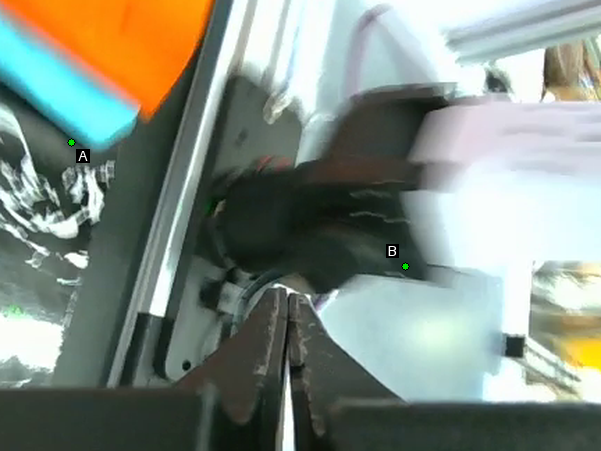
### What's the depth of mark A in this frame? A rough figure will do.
The camera's distance to mark A comes out to 11 in.

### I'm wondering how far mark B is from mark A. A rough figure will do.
Between mark A and mark B, the distance is 7 in.

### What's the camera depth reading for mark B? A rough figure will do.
The z-distance from the camera to mark B is 10 in.

